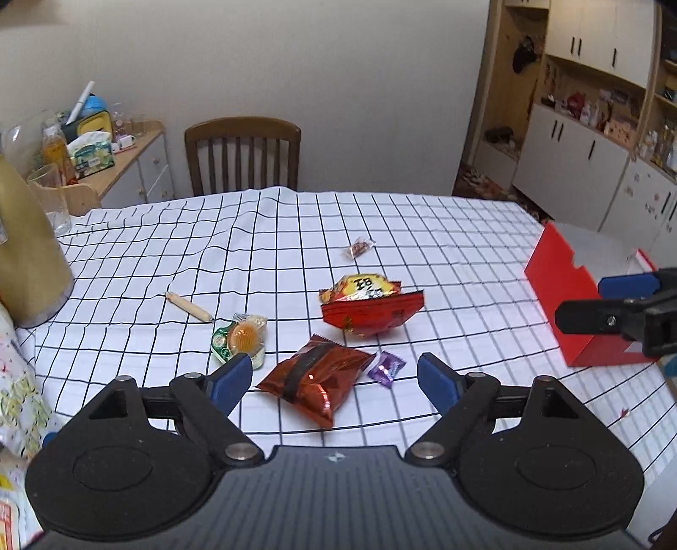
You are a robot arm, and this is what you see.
Question: Looking at this photo, is the checked tablecloth seen at (423,237) or the spot at pixel (461,27) farther from where the picture was taken? Answer in a sentence.
Answer: Given the checked tablecloth seen at (423,237) and the spot at pixel (461,27), the farther one from the lens is the spot at pixel (461,27).

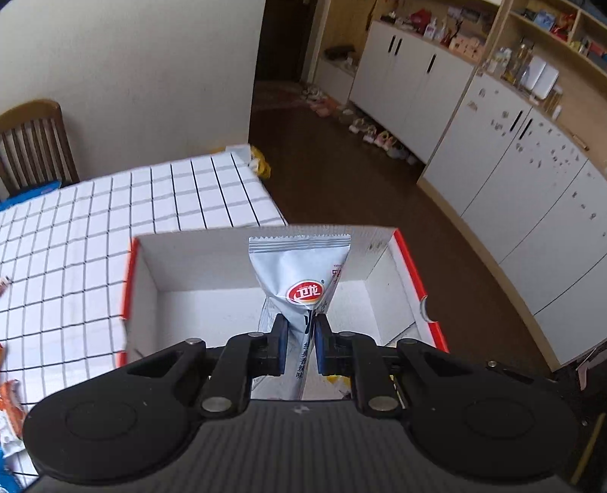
Question: Looking at this photo, is the table seen at (95,228) or the grey-white snack packet seen at (304,288) farther from where the picture was taken? Answer in a sentence.
Answer: Given the table seen at (95,228) and the grey-white snack packet seen at (304,288), the farther one from the lens is the table.

